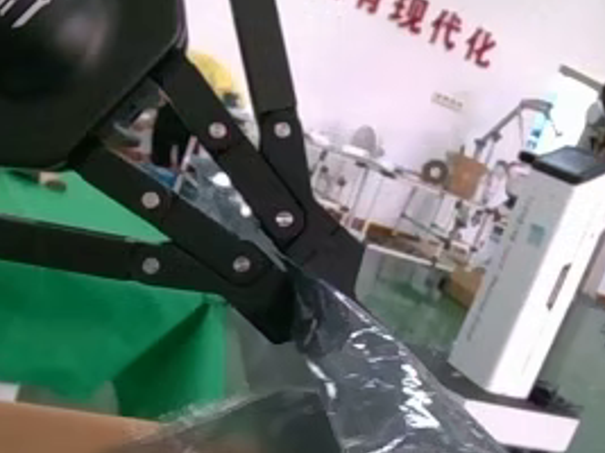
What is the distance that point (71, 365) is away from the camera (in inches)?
45.83

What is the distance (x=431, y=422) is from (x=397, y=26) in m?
6.478

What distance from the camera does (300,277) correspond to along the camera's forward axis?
0.715 ft

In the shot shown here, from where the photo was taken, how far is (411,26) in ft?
21.178

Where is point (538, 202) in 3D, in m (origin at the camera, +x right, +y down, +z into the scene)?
(0.823, -0.082, 3.050)

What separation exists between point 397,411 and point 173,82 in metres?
0.098

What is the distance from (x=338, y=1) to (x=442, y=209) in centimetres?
163.4

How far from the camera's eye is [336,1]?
6318 mm

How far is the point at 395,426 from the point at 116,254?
84mm

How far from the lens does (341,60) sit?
639.4 centimetres

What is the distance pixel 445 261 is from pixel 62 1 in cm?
596.1

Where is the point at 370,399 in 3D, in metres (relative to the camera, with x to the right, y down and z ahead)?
(0.014, 0.035, 0.175)

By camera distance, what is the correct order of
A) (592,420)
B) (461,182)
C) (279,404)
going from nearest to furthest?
(279,404)
(592,420)
(461,182)

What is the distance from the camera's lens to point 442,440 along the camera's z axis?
0.164m

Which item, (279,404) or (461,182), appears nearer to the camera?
(279,404)

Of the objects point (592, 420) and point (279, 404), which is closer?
point (279, 404)

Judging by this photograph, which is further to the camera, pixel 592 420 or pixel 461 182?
pixel 461 182

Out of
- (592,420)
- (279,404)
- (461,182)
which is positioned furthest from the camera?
(461,182)

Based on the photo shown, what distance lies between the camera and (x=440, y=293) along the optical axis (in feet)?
19.222

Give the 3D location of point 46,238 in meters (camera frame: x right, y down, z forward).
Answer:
(-0.059, 0.003, 0.214)

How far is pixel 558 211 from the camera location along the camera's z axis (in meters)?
2.956

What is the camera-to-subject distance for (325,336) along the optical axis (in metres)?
0.198

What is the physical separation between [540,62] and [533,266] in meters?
4.083
